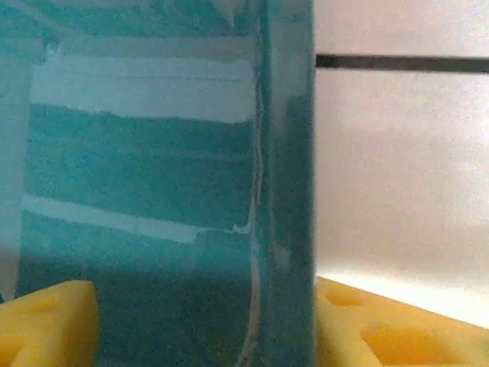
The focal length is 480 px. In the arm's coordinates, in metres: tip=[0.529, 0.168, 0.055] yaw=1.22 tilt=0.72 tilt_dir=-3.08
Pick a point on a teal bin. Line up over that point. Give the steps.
Teal bin: at (49, 31)
Where the gripper would land: (234, 279)
Offset right in the picture ≈ -0.054 m
Offset up in the picture ≈ 0.075 m
Picture right, in the arm's axes = (cos(yaw), sin(yaw)) = (cos(1.22), sin(1.22)) = (0.344, 0.939)
Picture up, in the arm's axes = (-sin(yaw), cos(yaw)) = (-0.939, 0.344)
Move = offset right · picture right + offset up · picture up = -0.054 · (0.344, 0.939) + 0.075 · (-0.939, 0.344) = (-0.089, -0.025) m
New position = tip + move = (0.529, 0.168) + (-0.089, -0.025) = (0.440, 0.143) m
Length of the move = √((-0.089)² + (-0.025)²) = 0.092 m
Lined up to begin with (within 0.02 m)? 0.092 ≥ 0.02, so no
